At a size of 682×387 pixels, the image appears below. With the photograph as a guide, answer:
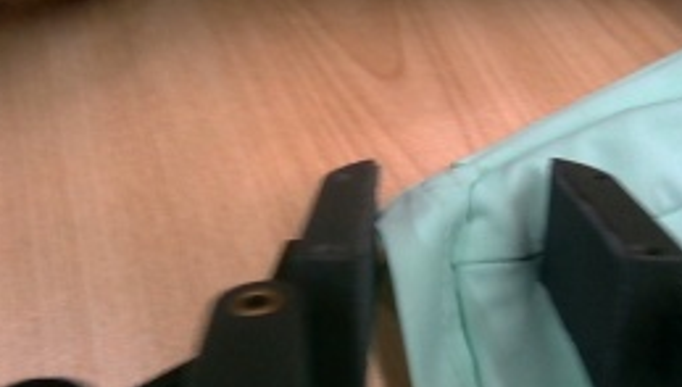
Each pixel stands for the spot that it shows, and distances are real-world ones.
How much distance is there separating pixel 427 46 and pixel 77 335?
9.8cm

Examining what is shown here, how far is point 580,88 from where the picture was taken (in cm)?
12.8

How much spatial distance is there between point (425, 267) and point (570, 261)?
22 mm

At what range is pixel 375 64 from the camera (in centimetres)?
13.9

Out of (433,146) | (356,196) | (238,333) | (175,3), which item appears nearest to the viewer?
(238,333)

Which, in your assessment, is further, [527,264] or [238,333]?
[527,264]

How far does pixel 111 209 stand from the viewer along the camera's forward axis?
12.8cm

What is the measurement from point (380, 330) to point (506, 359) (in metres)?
0.02

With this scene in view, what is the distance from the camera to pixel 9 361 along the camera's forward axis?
11.4cm

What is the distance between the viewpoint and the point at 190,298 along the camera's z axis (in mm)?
115

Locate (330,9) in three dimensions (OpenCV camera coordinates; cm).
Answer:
(-0.2, -4.8, 15.0)

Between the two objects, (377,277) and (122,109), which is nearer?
(377,277)

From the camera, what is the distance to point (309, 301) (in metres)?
0.07

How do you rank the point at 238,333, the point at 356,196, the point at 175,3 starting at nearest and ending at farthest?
the point at 238,333 → the point at 356,196 → the point at 175,3

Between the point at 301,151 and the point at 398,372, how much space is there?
0.06m

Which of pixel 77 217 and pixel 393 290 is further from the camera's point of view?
pixel 77 217

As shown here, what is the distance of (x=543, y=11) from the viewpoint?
0.463 ft

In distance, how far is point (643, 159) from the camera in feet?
0.31

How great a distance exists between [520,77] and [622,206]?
0.208ft

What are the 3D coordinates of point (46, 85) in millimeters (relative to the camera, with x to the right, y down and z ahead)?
(-71, -26, 148)

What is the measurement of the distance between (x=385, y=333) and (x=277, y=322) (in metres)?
0.03

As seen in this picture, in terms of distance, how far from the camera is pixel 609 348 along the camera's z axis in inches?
2.66

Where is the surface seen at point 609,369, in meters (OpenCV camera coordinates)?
(0.033, 0.022, 0.068)
